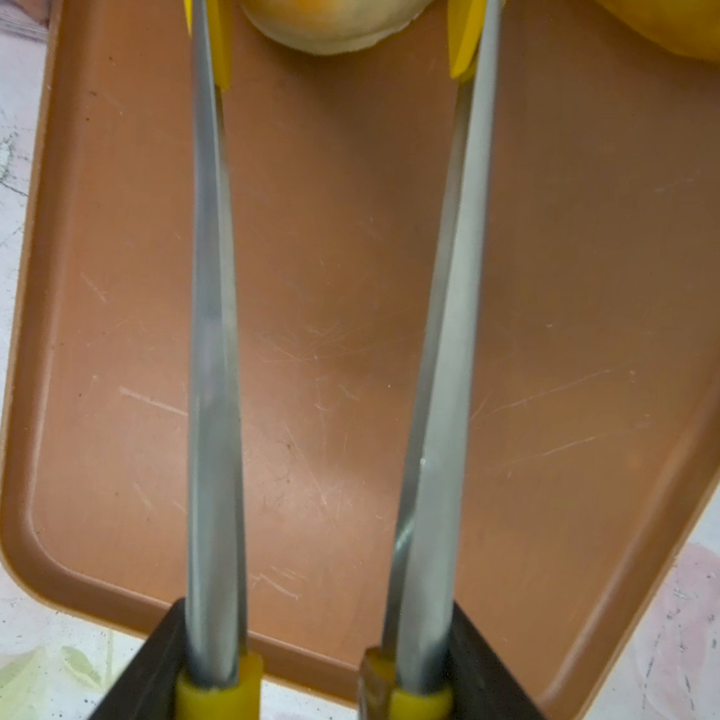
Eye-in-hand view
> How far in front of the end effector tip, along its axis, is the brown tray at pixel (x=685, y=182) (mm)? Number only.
99
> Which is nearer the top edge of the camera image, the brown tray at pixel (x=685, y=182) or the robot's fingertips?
the brown tray at pixel (x=685, y=182)
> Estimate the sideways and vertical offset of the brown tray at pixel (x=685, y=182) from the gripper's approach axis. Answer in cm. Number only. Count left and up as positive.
[-12.9, 7.7]
